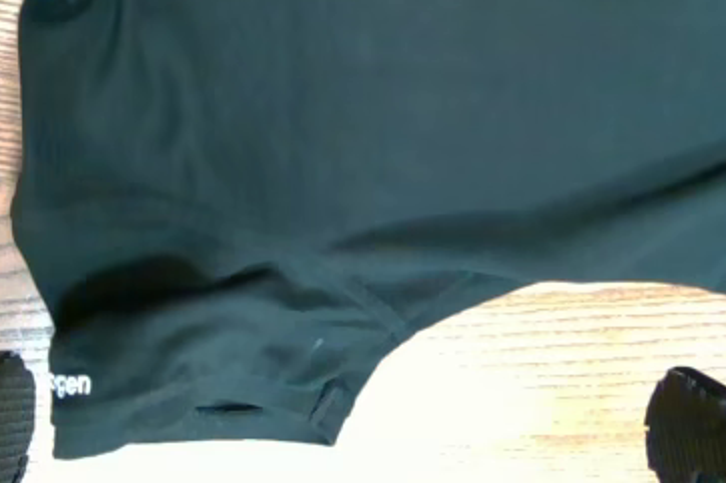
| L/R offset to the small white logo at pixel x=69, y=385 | 12.1 centimeters to the left |
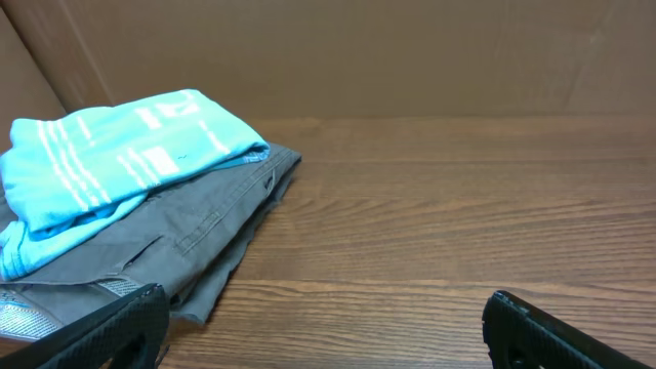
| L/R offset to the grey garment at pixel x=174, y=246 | 11.2 centimeters to the left |
